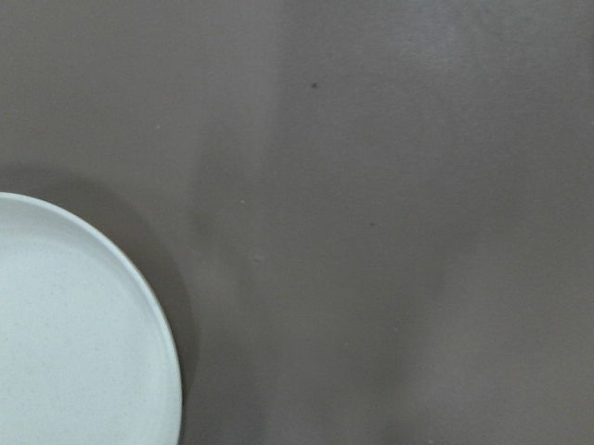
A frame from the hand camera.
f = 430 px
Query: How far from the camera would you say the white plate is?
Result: 9.2 inches
